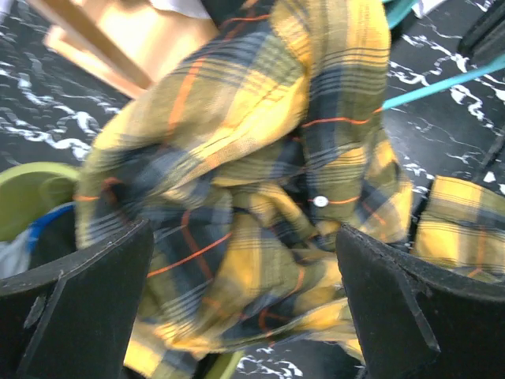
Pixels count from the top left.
### How far in the gripper's pointing direction does the cloth located at (248, 276) lie beyond the fingertips?
The cloth located at (248, 276): 0.03 m.

